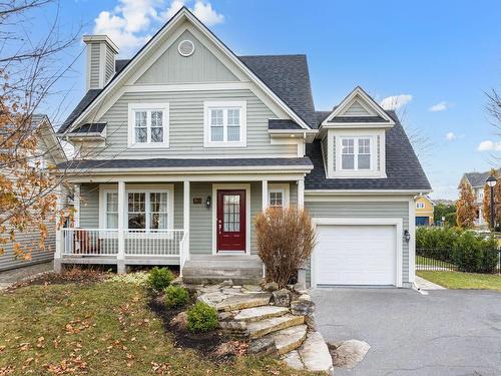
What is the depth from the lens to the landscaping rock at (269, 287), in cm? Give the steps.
Edge pixels: (262, 287), (278, 286)
Actual size parallel to the image plane ≈ 40.6 cm
Size in pixels = √((278 − 262)² + (287 − 286)²) = 16 px
Focal length ≈ 350 px
Distance = focal length × actual size / size in pixels = 350 × 40.6 / 16 = 888.1 cm
